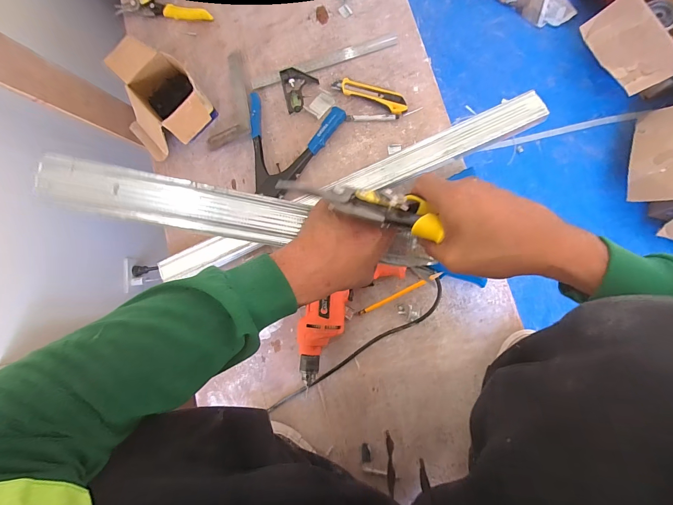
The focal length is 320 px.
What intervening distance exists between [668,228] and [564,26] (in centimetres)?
84.0

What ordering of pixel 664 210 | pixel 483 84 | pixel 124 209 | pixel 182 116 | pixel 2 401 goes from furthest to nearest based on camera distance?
1. pixel 483 84
2. pixel 664 210
3. pixel 182 116
4. pixel 124 209
5. pixel 2 401

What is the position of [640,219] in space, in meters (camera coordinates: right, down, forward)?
(1.068, -0.116, 1.122)

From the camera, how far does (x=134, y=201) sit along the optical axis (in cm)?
30.5

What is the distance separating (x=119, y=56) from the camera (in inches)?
22.60

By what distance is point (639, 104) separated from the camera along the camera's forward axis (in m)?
1.161

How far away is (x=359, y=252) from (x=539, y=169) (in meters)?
1.220

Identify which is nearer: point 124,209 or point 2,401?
point 2,401

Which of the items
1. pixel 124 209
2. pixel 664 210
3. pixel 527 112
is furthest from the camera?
pixel 664 210

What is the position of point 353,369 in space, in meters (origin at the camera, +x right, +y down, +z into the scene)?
(0.030, 0.207, 0.567)

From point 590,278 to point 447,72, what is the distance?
129.0 centimetres

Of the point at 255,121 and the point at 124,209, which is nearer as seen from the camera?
the point at 124,209

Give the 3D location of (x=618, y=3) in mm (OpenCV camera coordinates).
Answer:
(907, -800, 1028)

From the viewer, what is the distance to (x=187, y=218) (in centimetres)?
31.5

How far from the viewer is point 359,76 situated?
62.0cm

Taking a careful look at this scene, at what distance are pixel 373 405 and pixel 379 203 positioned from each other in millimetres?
403

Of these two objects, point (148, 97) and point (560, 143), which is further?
point (560, 143)

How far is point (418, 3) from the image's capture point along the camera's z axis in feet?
3.993

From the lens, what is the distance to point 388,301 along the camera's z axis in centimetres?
56.9

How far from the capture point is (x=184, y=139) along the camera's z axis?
1.918 feet

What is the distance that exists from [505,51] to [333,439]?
148.6 cm

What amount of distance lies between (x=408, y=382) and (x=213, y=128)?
0.614m

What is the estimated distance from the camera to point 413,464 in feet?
1.755
